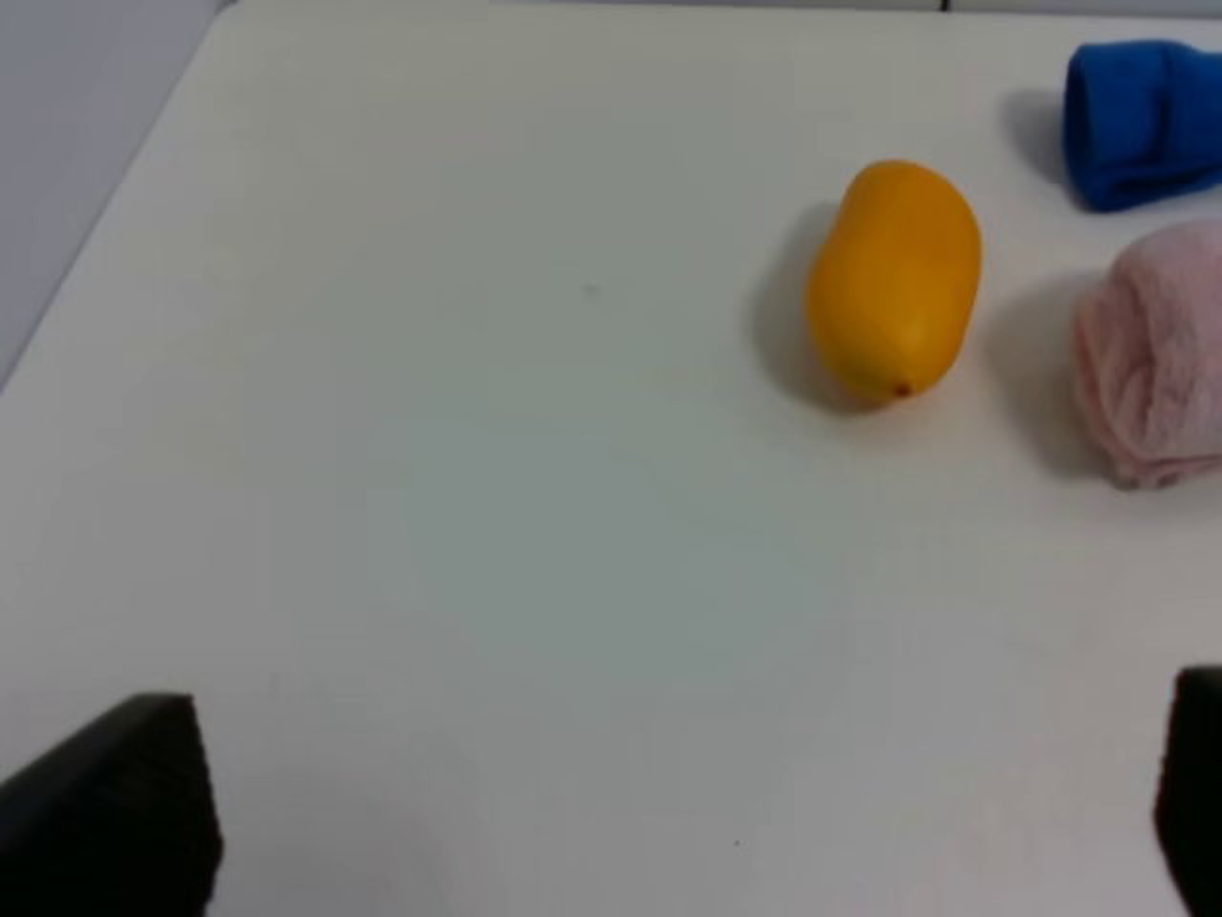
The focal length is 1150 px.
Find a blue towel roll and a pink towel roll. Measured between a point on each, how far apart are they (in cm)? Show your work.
Blue towel roll: at (1142, 100), depth ≈ 51.1 cm
Pink towel roll: at (1148, 325), depth ≈ 41.1 cm
Offset across the image ≈ 11.8 cm
Depth offset = 51.1 − 41.1 = 10.0 cm
Straight-line distance = √(offset across the image² + depth offset²) = √(11.8² + 10.0²) = 15.5 cm
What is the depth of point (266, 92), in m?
0.605
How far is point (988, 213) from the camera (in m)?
0.545
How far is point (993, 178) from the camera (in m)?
0.561
